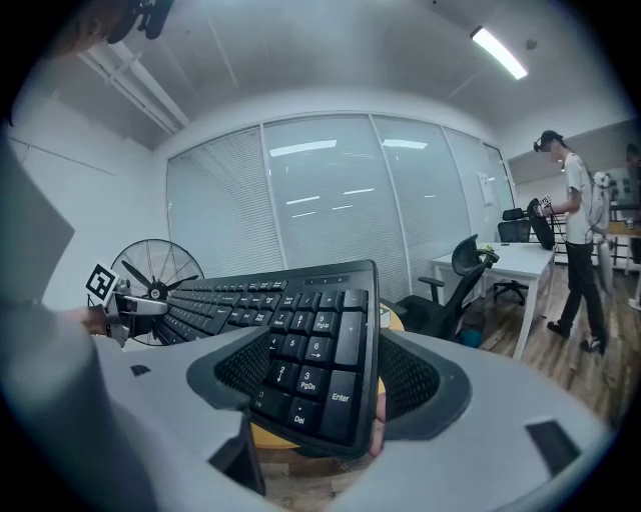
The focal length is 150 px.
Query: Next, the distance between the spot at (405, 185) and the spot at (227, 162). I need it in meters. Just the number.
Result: 1.587
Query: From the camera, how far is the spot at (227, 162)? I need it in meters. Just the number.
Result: 1.062
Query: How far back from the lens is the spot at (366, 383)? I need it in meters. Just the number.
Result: 0.062
